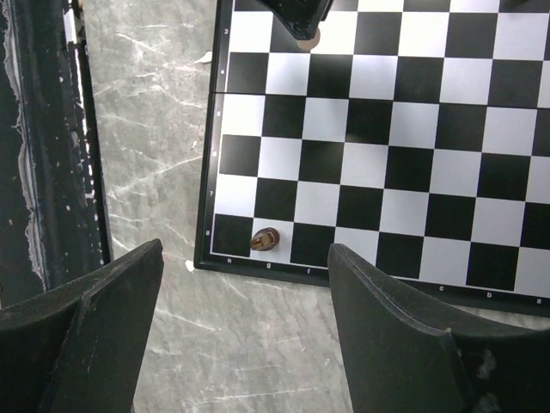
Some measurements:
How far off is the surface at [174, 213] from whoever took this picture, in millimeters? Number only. 319
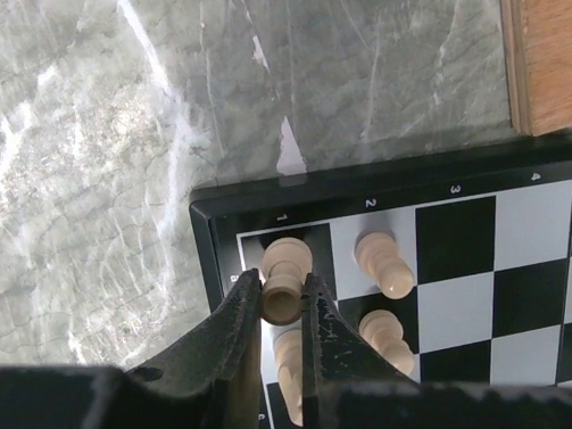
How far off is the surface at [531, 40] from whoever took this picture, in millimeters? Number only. 163
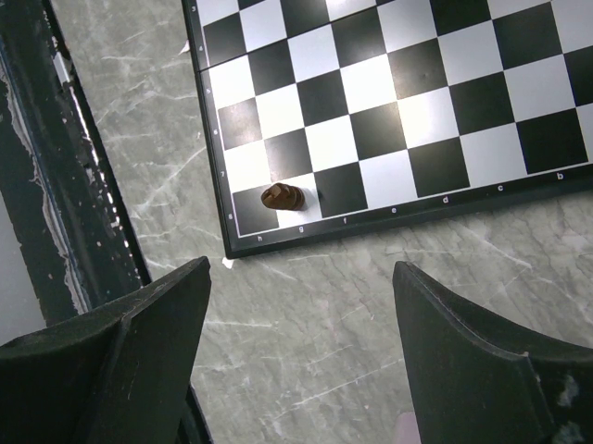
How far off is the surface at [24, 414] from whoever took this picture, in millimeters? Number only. 59
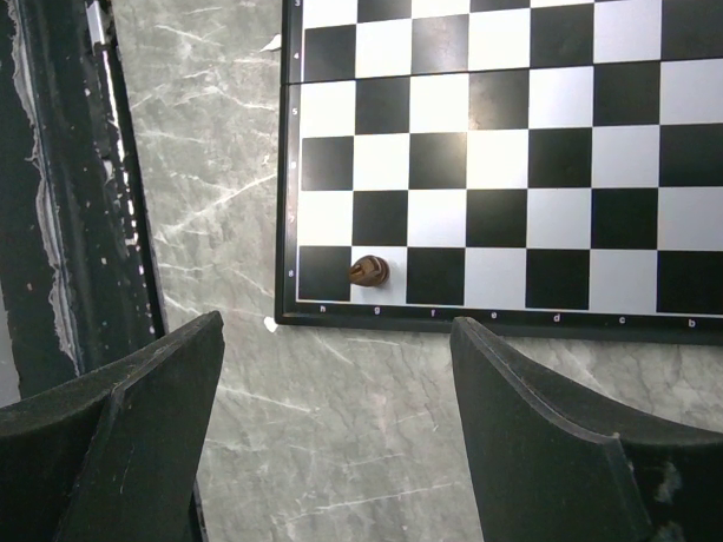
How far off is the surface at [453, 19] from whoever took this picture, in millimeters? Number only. 278
